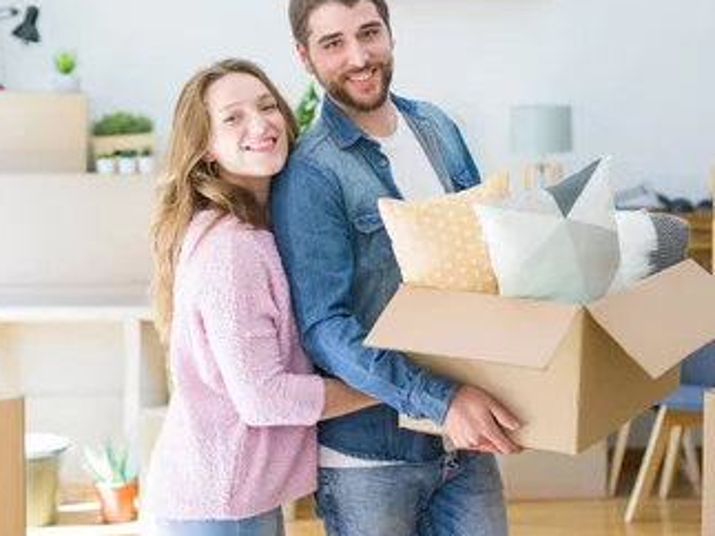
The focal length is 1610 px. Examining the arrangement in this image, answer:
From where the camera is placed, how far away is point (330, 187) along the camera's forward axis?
91.0 inches

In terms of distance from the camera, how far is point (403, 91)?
6145mm

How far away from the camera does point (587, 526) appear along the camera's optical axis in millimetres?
5225

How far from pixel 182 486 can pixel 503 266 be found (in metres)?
0.57

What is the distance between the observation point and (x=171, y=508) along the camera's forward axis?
2314 millimetres

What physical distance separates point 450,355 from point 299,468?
33cm

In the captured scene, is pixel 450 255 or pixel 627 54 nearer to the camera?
pixel 450 255

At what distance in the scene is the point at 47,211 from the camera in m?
5.75

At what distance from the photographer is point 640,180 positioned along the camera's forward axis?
6174mm

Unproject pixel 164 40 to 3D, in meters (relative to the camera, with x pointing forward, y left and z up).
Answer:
(6.04, 0.72, 0.85)

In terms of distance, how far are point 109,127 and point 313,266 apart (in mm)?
3726

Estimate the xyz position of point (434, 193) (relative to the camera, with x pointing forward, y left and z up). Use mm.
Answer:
(2435, -117, 112)

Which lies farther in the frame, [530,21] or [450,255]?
[530,21]

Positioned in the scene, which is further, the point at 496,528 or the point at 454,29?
the point at 454,29

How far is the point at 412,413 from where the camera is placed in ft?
7.27

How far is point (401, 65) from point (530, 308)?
4081mm

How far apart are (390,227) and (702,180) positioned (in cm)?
419

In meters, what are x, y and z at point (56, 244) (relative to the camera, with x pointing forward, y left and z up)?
(5.77, 1.08, 0.08)

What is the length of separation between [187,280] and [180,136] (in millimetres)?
222

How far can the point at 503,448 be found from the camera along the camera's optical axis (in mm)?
2181

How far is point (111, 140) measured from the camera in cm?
585
